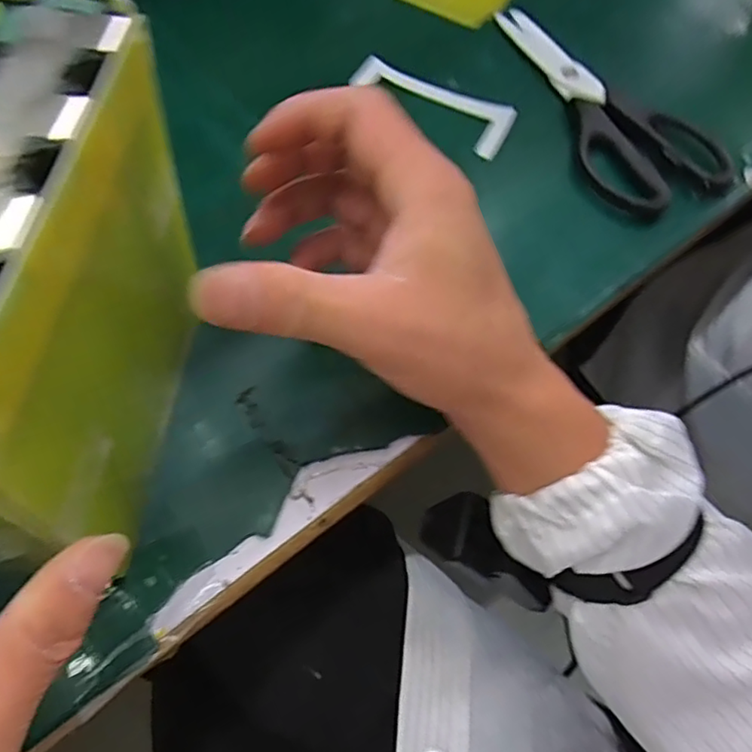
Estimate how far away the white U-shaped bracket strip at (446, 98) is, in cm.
37.1
